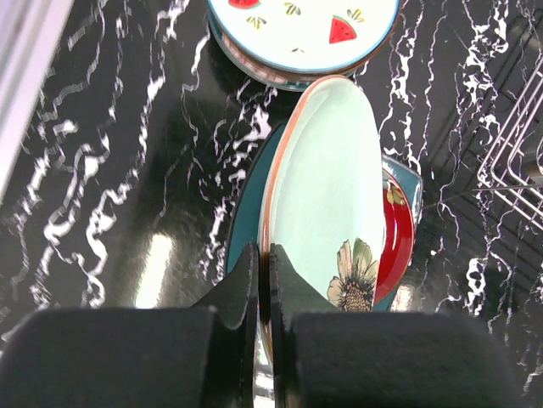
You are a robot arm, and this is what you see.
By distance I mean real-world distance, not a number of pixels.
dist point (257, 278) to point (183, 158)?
29.2 centimeters
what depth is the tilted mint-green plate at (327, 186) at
20.3 centimeters
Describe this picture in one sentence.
A dark gripper holds a pale green plate with a flower design above other dishes on a black marble-patterned surface, with a wire rack off to the right.
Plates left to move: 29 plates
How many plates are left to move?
There are 29 plates left to move.
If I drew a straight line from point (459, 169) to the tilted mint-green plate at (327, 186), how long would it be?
29.6 centimeters
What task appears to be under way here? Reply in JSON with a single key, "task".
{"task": "picking up or placing a plate among other dishes"}
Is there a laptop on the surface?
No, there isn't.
